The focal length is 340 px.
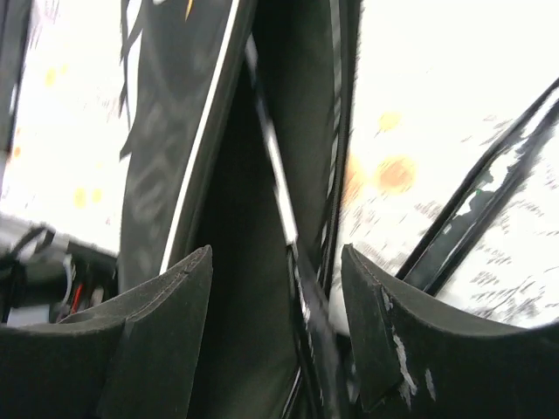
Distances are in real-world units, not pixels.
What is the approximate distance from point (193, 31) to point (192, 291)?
149mm

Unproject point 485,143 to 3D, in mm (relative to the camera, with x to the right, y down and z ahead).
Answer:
(122, -42, 203)

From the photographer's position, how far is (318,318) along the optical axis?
0.215 meters

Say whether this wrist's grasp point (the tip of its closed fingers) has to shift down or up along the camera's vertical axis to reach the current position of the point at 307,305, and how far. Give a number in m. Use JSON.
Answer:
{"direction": "down", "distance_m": 0.039}

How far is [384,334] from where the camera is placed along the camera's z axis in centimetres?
8.8

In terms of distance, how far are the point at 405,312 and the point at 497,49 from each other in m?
0.200

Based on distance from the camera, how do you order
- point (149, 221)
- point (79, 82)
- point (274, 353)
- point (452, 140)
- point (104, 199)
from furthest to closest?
1. point (79, 82)
2. point (104, 199)
3. point (274, 353)
4. point (452, 140)
5. point (149, 221)

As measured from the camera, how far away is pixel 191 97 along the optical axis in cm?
18.2

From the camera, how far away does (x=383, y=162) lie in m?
0.235

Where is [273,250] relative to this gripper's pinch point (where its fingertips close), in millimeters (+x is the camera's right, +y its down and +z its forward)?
(-3, 10, 121)

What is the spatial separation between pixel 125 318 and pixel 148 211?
0.125m

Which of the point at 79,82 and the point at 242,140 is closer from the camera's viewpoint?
the point at 242,140

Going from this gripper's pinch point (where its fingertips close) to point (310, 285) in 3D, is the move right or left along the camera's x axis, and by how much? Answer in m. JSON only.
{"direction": "right", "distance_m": 0.021}

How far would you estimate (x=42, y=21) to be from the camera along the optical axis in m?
0.550

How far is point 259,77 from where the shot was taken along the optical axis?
280 mm

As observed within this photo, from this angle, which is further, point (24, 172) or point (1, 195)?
point (1, 195)

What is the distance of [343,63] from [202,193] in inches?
5.74

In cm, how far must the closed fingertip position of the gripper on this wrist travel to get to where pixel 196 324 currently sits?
4.5

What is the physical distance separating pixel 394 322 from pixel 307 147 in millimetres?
190

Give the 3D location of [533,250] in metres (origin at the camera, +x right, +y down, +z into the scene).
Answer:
(0.139, 0.021, 0.186)

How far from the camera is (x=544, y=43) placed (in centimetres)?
19.1

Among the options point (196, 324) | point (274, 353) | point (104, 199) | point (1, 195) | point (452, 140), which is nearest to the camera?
point (196, 324)

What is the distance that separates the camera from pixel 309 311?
21.5 cm

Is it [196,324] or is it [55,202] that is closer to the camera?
[196,324]

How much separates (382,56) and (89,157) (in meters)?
0.375

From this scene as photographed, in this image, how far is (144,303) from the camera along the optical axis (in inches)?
3.42

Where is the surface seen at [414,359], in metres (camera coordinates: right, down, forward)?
(0.027, 0.029, 0.069)
